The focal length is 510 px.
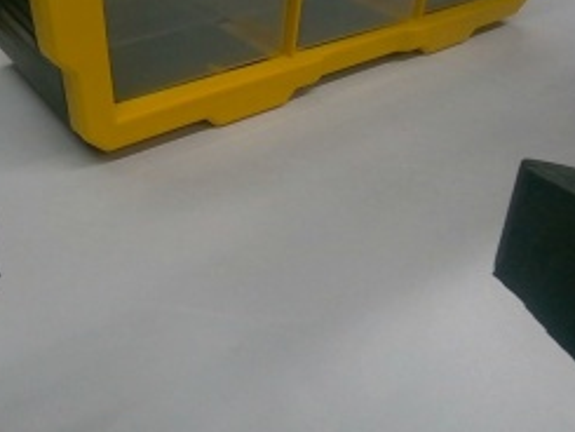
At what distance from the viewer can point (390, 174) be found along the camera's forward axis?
27.2 centimetres

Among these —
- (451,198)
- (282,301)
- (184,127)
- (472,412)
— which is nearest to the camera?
(472,412)

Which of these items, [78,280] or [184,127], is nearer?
[78,280]

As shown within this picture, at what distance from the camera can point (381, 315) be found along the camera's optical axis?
0.199m

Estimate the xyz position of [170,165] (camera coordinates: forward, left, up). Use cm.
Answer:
(25.6, 6.0, 2.6)

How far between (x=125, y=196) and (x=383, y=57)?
235 mm

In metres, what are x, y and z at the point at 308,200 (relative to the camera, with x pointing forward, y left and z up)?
(0.247, -0.009, 0.007)

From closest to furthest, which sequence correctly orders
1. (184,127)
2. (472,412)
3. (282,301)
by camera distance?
1. (472,412)
2. (282,301)
3. (184,127)

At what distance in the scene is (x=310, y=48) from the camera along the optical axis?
1.054 ft

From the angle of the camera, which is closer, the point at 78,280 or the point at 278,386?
the point at 278,386

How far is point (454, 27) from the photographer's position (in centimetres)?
39.8

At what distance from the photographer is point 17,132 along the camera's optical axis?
0.262m

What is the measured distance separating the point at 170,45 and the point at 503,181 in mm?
184

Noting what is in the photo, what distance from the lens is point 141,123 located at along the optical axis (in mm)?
250

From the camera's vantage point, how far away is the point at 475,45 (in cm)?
41.8

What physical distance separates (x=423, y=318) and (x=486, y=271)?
0.139ft

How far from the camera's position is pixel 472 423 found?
170 mm

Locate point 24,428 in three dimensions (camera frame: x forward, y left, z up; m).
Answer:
(0.146, 0.079, -0.065)

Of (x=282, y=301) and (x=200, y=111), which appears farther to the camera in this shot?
(x=200, y=111)

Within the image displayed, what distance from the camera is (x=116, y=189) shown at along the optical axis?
237mm

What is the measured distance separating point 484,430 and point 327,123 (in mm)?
186

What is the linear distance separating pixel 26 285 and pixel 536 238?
0.173 meters

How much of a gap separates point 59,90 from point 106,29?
43 millimetres
